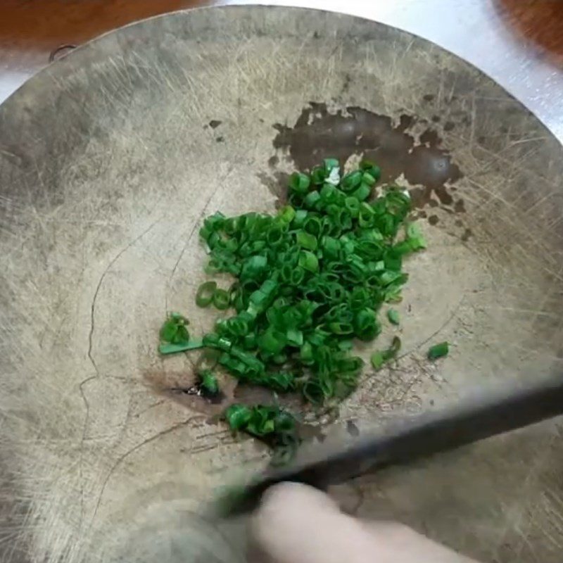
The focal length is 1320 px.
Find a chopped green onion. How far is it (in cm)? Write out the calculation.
Location: (302, 291)
Edge pixels: (226, 418), (378, 169)
Span in pixels = √((378 - 226)² + (418 - 169)²) = 292 px
Actual span ≈ 15.5 cm
Distance = focal length × actual span / span in pixels = 1320 × 15.5 / 292 = 70.1 cm
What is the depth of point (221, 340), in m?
0.69
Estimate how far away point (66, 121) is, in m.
0.71
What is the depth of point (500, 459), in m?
0.68
